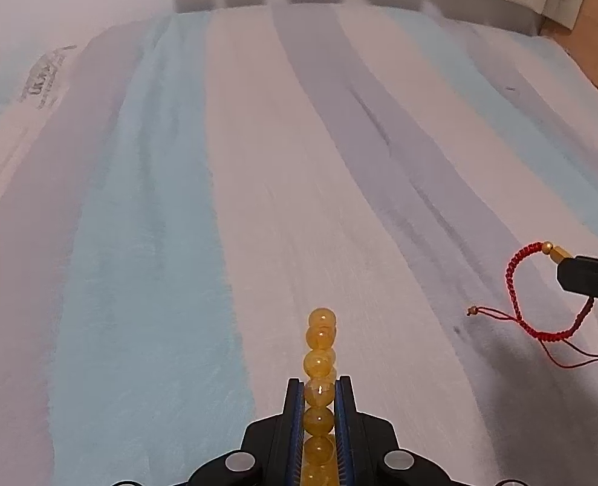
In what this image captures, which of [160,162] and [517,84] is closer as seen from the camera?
[160,162]

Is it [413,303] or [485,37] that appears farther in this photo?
[485,37]

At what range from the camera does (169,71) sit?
60.0 centimetres

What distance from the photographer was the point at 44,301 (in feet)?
0.861

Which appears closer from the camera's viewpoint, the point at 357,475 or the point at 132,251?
the point at 357,475

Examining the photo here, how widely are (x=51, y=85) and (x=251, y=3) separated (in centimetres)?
57.3

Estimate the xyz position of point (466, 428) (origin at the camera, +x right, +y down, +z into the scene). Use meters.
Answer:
(0.112, 0.120, 0.206)

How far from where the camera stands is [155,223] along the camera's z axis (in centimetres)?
33.2

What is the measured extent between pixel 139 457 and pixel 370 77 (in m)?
0.639

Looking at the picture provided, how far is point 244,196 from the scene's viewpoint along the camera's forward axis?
0.363 m

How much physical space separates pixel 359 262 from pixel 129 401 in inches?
8.17

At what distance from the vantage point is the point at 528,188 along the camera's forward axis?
422mm

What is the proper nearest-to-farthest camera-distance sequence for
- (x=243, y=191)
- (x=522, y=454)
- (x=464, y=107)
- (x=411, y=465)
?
(x=411, y=465) → (x=522, y=454) → (x=243, y=191) → (x=464, y=107)

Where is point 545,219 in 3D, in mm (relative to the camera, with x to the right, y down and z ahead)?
(293, -39, 377)

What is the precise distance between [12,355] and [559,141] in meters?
0.833

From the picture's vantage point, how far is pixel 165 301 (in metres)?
0.270

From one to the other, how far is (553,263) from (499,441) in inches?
8.49

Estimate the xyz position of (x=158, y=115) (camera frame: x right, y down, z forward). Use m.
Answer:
(-0.199, -0.188, 0.486)

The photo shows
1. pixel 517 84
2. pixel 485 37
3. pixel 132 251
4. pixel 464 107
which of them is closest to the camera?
pixel 132 251

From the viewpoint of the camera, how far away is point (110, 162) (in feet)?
1.335

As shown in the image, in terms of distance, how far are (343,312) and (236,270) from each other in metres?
0.092

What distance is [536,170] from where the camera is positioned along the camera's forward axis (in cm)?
46.1

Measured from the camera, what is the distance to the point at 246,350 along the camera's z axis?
243 mm
